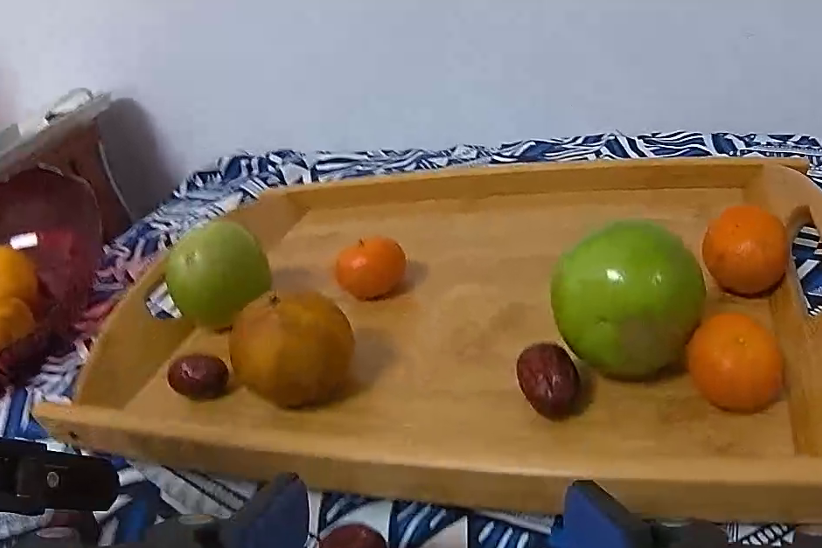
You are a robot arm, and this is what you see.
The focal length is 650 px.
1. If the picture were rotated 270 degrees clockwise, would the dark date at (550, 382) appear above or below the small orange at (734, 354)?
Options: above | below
below
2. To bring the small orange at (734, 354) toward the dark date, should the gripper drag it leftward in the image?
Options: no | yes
yes
